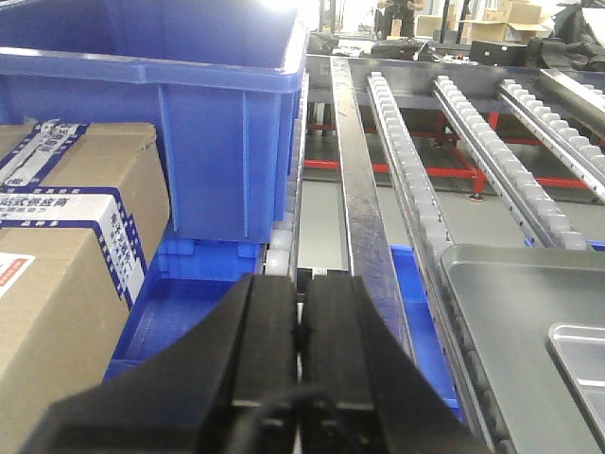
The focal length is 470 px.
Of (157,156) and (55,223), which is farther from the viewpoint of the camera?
(157,156)

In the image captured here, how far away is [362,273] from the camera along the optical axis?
14.71 inches

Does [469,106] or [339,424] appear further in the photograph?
[469,106]

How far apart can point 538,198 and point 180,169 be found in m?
0.420

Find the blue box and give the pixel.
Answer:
(421, 323)

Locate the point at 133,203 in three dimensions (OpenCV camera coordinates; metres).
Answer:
(-0.106, -0.001, 0.317)

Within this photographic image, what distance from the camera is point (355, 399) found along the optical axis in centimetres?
7.0

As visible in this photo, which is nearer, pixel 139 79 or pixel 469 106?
pixel 139 79

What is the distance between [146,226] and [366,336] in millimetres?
282

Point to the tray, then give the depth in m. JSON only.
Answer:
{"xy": [510, 303], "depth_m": 0.385}

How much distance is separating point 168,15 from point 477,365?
69.5 cm

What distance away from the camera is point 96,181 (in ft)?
0.971

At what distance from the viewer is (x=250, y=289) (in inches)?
4.14

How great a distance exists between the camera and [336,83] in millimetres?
987

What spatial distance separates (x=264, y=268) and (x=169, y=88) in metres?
0.165

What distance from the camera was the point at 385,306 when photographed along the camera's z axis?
372 mm

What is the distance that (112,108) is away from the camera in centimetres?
35.9

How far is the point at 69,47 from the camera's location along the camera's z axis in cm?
61.5

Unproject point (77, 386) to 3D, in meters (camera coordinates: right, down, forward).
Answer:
(-0.109, 0.092, 0.240)
